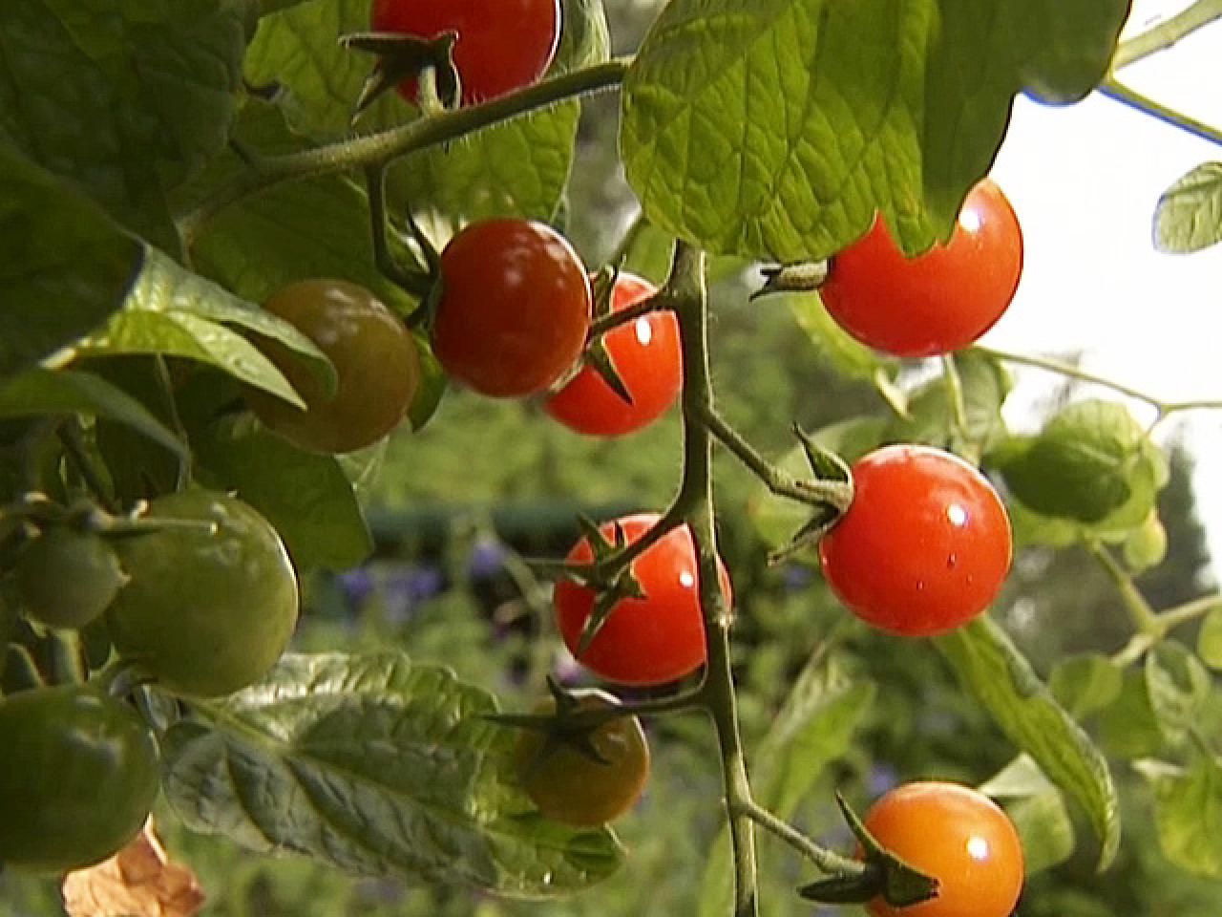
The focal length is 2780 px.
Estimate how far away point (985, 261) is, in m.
0.404
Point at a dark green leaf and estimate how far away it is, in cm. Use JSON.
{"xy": [375, 778], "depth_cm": 41.8}
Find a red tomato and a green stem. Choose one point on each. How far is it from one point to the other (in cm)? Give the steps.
Red tomato: pixel (929, 282), depth ≈ 40.0 cm
Green stem: pixel (397, 138), depth ≈ 35.7 cm
Gap in the image plane ≈ 7.5 cm
Depth gap = 40.0 - 35.7 = 4.3 cm
Straight-line distance = sqrt(gap in the image plane^2 + depth gap^2) = sqrt(7.5^2 + 4.3^2) = 8.6 cm
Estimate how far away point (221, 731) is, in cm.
42.1
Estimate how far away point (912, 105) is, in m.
0.331
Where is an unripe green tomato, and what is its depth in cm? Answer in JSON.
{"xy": [204, 598], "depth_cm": 30.7}
